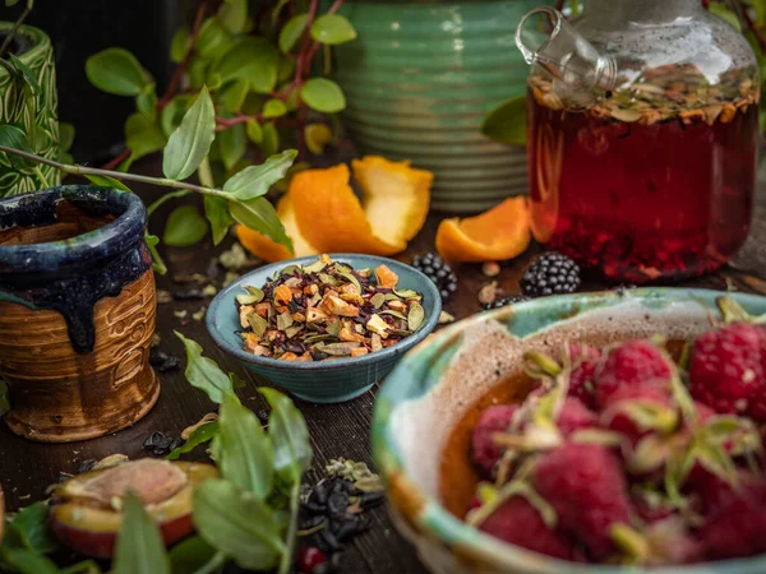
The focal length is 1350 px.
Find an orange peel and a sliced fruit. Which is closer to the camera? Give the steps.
Orange peel: pixel (345, 214), depth ≈ 51.6 cm
Sliced fruit: pixel (105, 496), depth ≈ 36.6 cm
Comparison: 36.6 < 51.6
Answer: sliced fruit
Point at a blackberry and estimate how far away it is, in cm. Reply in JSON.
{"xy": [550, 276], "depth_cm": 49.1}
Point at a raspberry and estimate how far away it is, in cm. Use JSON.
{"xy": [585, 493], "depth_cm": 31.0}
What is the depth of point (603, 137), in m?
0.480
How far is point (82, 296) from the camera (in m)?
0.406
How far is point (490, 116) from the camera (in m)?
0.538
